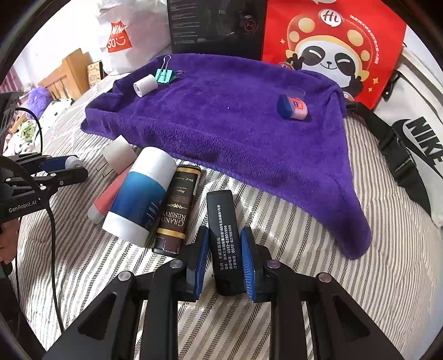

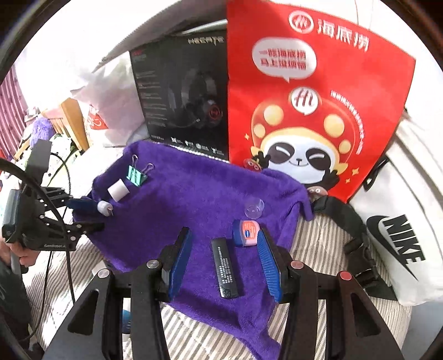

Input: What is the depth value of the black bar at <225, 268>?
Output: About 0.187 metres.
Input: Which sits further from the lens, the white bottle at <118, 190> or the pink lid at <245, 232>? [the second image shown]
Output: The white bottle.
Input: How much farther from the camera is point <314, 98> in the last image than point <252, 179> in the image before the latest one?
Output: 0.021 metres.
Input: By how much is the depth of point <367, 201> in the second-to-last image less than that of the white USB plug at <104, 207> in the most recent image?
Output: 0.092 metres.
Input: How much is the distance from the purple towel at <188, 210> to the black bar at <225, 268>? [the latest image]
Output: About 0.105 metres.
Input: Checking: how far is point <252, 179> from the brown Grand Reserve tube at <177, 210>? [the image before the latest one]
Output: About 0.064 metres.
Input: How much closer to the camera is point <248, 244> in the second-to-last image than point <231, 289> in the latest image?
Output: 0.078 metres.
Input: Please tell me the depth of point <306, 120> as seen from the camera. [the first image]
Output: About 0.187 metres.
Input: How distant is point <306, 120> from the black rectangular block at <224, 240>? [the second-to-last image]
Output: About 0.178 metres.
